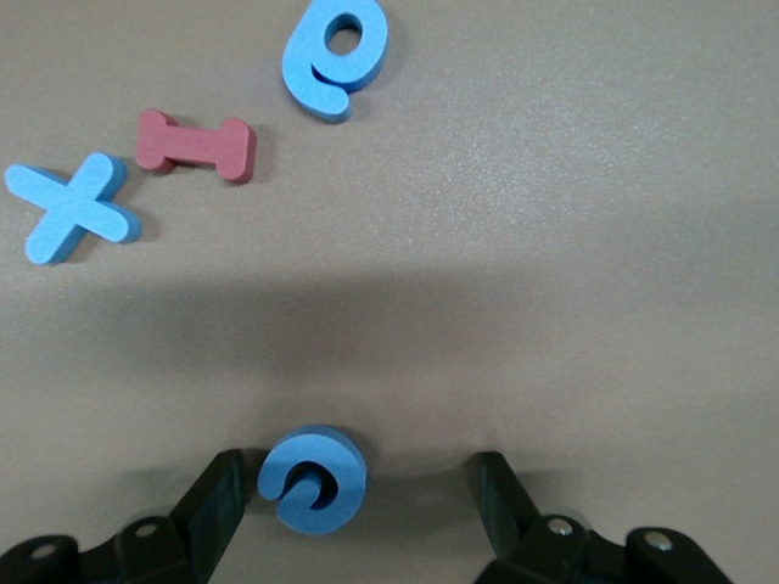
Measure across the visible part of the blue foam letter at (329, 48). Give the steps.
Physical size ≈ 2.5 cm
Edges: (295, 27), (374, 76)
Size in the image = √((374 - 295)² + (76 - 27)²) = 93 px
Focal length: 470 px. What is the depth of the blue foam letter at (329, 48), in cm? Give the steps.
Distance = focal length × physical size / size in the image = 470 × 2.5 / 93 = 12.6 cm
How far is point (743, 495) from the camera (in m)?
0.14
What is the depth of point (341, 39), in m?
0.13
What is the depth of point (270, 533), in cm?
15.0
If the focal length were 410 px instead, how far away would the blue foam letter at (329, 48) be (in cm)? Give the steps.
Distance = focal length × physical size / size in the image = 410 × 2.5 / 93 = 11.0 cm
